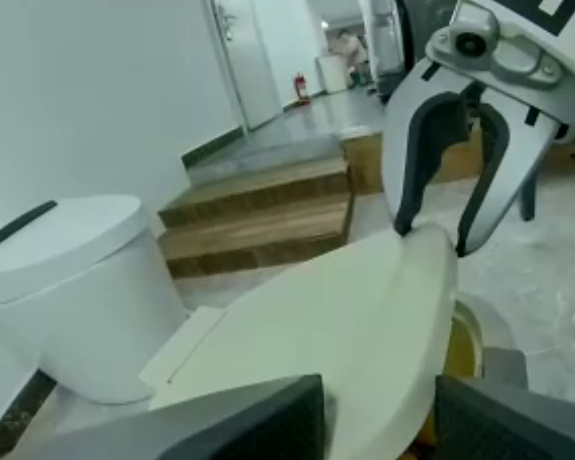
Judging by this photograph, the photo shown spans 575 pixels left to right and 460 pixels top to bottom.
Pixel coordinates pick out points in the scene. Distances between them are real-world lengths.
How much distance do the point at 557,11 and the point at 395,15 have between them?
1.735 m

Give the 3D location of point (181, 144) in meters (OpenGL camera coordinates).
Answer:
(-0.684, 0.528, -1.965)

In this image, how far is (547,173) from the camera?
1094 mm

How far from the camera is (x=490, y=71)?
143 mm

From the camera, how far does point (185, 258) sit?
1330 millimetres

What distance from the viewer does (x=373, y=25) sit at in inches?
81.89

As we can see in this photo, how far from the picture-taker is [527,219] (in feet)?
2.804

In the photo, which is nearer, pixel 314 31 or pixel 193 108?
pixel 193 108

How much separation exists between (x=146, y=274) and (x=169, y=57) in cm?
172.2

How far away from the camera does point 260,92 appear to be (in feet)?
10.307

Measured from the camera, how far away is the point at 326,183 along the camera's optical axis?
137.4 centimetres

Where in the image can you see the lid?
[324,345]

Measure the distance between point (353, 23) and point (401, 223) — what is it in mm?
6533

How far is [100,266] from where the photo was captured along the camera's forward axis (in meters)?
0.641

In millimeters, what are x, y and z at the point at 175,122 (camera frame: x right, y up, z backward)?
(-723, 661, -1927)

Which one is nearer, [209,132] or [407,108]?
[407,108]

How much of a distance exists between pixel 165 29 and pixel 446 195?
79.35 inches

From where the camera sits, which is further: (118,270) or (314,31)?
(314,31)
